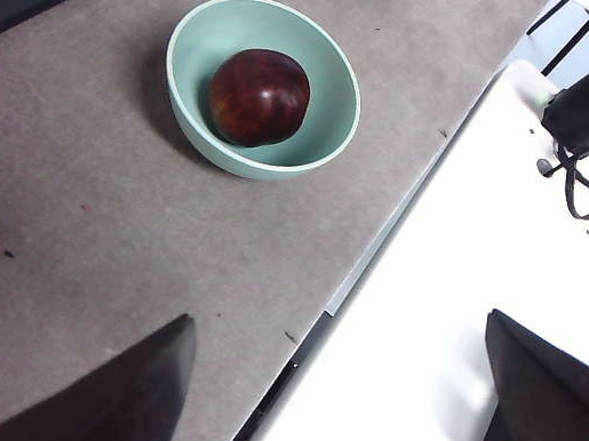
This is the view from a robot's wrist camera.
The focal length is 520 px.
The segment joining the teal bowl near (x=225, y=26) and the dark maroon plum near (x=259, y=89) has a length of 62 mm.
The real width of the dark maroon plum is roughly 61 mm.
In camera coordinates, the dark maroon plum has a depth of 308 mm.
